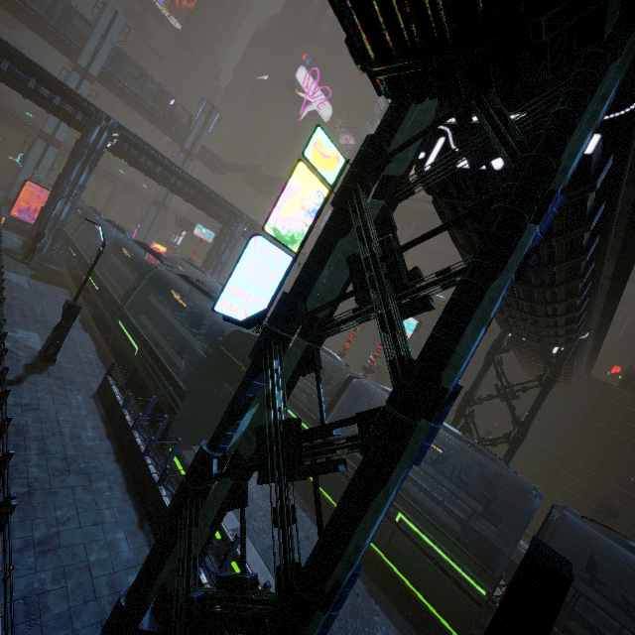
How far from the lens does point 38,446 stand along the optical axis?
8.41m

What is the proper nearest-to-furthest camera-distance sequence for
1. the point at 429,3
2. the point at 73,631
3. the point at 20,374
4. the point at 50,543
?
1. the point at 429,3
2. the point at 73,631
3. the point at 50,543
4. the point at 20,374

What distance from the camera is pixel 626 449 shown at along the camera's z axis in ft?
69.6

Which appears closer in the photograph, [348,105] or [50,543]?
[50,543]

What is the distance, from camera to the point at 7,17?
74.1m

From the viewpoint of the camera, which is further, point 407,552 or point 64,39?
point 64,39

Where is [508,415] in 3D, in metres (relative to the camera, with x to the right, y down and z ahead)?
(15.50, 7.93, 25.77)

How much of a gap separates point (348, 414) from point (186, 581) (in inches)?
455

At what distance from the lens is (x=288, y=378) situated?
596 cm

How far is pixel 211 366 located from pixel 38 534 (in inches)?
221

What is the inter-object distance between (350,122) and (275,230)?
80861 millimetres

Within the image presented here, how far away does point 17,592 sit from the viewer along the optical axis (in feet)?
17.8

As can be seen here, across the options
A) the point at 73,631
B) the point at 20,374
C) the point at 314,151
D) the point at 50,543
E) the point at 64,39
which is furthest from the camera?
the point at 64,39

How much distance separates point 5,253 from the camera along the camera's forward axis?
71.9 feet

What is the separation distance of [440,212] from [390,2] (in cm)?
513

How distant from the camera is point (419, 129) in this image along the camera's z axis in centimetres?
591

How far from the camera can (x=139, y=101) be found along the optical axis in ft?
144

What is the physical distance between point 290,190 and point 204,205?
97.2 ft

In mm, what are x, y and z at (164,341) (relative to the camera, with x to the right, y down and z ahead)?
(-6273, 995, 12992)

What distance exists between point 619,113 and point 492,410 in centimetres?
2629

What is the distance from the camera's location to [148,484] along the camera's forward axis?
847 centimetres

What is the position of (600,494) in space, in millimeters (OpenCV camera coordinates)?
(18959, 11854, 21250)

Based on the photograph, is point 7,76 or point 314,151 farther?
point 7,76
